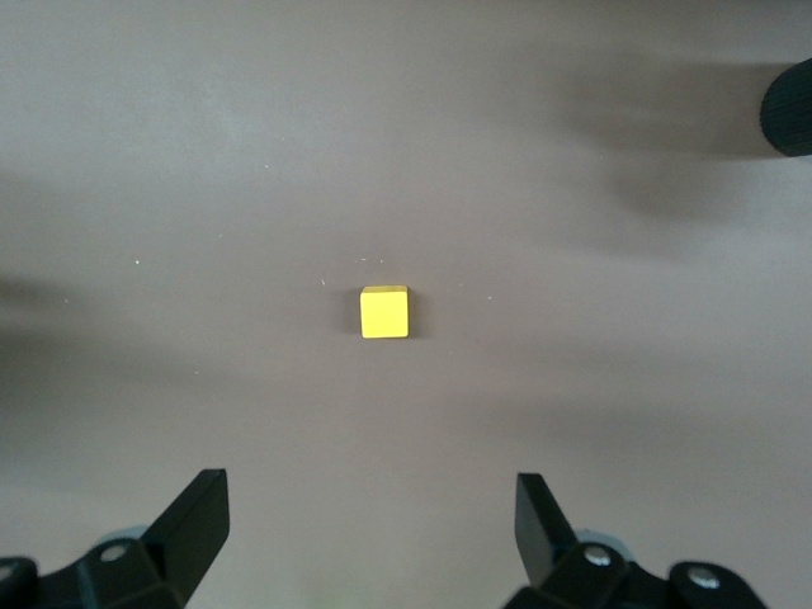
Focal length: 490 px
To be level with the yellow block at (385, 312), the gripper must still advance 358 mm.
